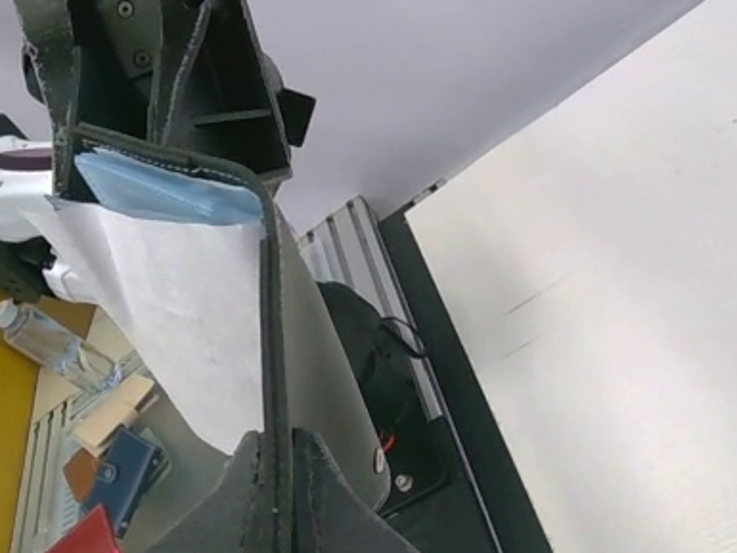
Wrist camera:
* **the spot at (x=50, y=64) camera depth:** 243 mm
* **distance from camera to the spot at (x=345, y=282):** 808 mm
* **the spot at (x=232, y=56) camera distance:** 265 mm
* **distance from the spot at (x=345, y=282) to the spot at (x=489, y=439):** 280 mm
* **the spot at (x=245, y=450) depth estimate:** 126 mm
* **deeper object, the spot at (x=489, y=439) vs the spot at (x=10, y=368):** the spot at (x=10, y=368)
* **the spot at (x=674, y=230) → the spot at (x=245, y=450) length:** 546 mm
* **the spot at (x=232, y=56) to the spot at (x=50, y=64) straight line:** 61 mm
